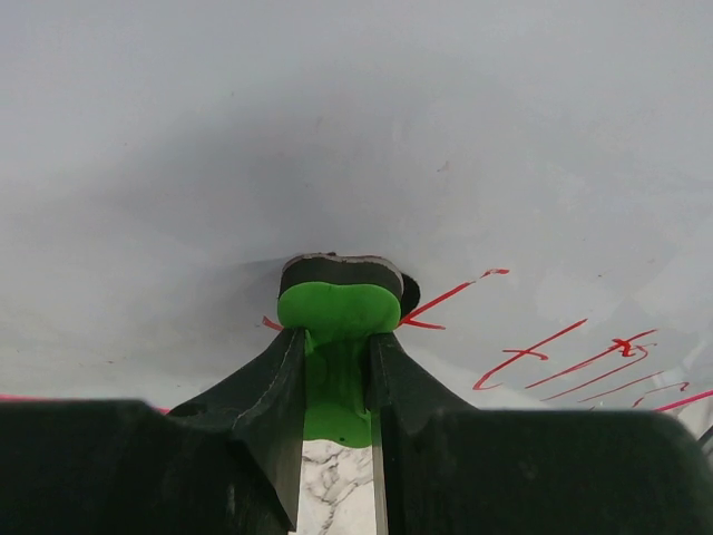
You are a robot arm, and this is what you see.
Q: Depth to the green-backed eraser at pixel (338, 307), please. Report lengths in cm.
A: 12.6 centimeters
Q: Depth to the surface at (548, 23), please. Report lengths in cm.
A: 8.6 centimeters
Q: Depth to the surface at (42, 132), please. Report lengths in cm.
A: 9.4 centimeters
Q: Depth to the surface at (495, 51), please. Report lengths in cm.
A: 8.6 centimeters
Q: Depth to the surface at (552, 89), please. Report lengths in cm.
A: 9.2 centimeters
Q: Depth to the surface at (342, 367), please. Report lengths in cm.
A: 13.4 centimeters
